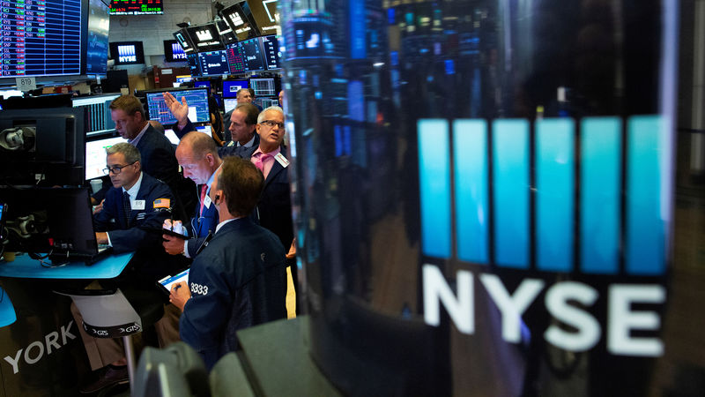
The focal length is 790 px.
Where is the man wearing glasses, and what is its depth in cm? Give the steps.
Position in the image: (272, 175)
Edges: (267, 108), (292, 273)
Apparent span = √((292 − 267)² + (273 − 108)²) = 167 px
Real span ≈ 91.8 cm
Distance = focal length × real span ÷ apparent span = 790 × 91.8 ÷ 167 = 434.3 cm
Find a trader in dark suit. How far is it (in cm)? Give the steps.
Position in the image: (233, 270)
Edges: (210, 367), (250, 164)
Apparent span = √((250 − 210)² + (367 − 164)²) = 207 px
Real span ≈ 84.9 cm
Distance = focal length × real span ÷ apparent span = 790 × 84.9 ÷ 207 = 324.0 cm
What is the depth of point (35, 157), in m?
3.513
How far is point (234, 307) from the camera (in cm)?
321.2
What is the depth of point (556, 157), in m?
1.563
